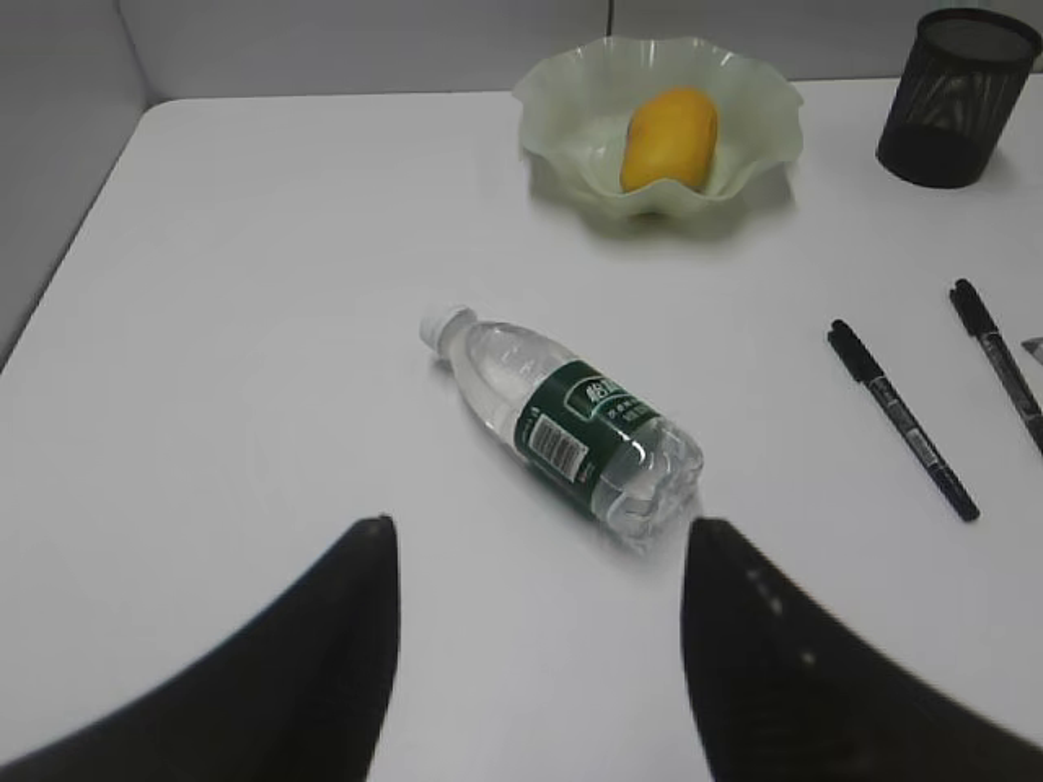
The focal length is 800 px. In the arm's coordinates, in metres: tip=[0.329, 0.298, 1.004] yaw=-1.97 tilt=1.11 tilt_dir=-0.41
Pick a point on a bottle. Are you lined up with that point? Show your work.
Bottle: at (563, 416)
Where the gripper would land if lowered vertically: below the image
Offset right in the image ~ 0.022 m
Offset up in the image ~ 0.187 m
Image right, in the arm's axes = (cos(yaw), sin(yaw)) = (cos(-1.97), sin(-1.97)) = (-0.389, -0.921)
Image up, in the arm's axes = (-sin(yaw), cos(yaw)) = (0.921, -0.389)
Move = offset right * image right + offset up * image up = 0.022 * (-0.389, -0.921) + 0.187 * (0.921, -0.389) = (0.164, -0.093) m
New position = tip + move = (0.329, 0.298) + (0.164, -0.093) = (0.493, 0.205) m
Length of the move = sqrt(0.164**2 + (-0.093)**2) = 0.189 m
Lined up (within 0.02 m)? 0.189 >= 0.02, so no
